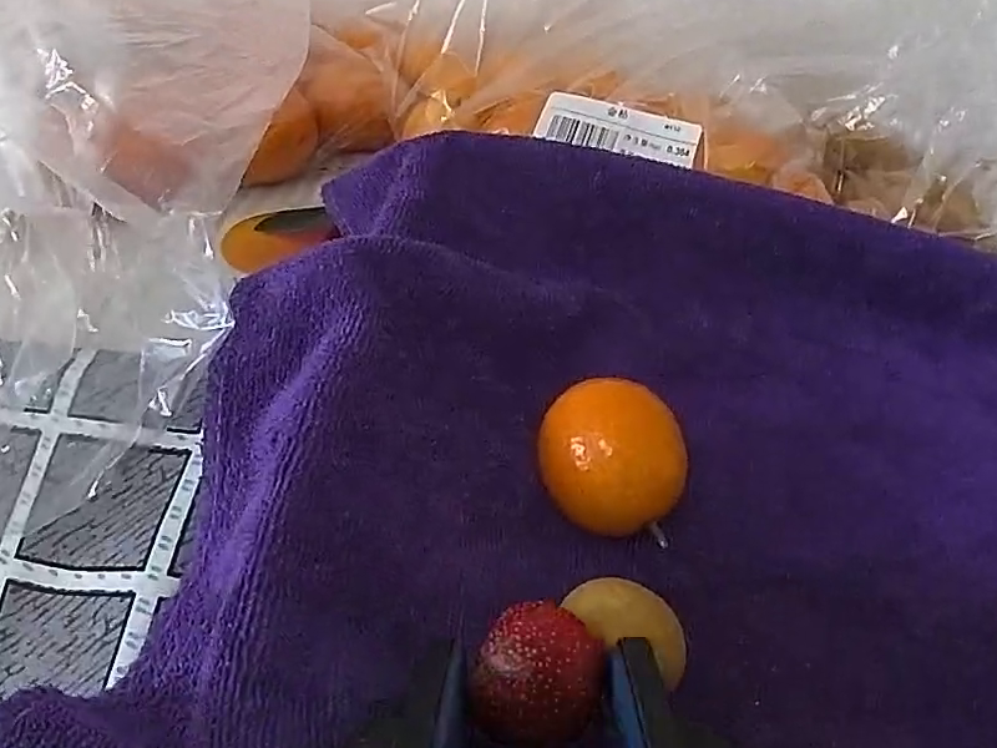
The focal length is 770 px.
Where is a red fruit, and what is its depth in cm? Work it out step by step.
Pixel: (535, 677)
Edges: (506, 744), (571, 613)
Size in the image = sqrt((571 - 506)^2 + (744 - 613)^2) = 146 px
Physical size: about 2.3 cm
Distance from the camera = focal length * physical size / size in the image = 770 * 2.3 / 146 = 12.1 cm
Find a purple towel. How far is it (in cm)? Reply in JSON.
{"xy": [951, 463], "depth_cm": 20.2}
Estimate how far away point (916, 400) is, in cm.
21.7
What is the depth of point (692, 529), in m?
0.17
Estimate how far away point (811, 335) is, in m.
0.23
